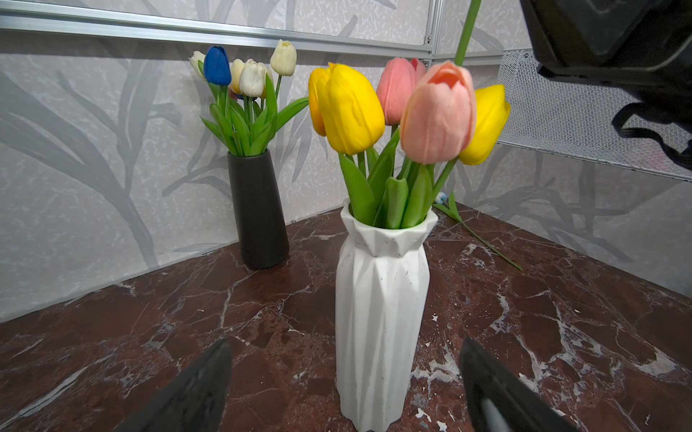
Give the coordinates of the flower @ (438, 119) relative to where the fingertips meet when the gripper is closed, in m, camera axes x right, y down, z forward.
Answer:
[0.042, -0.090, 0.012]
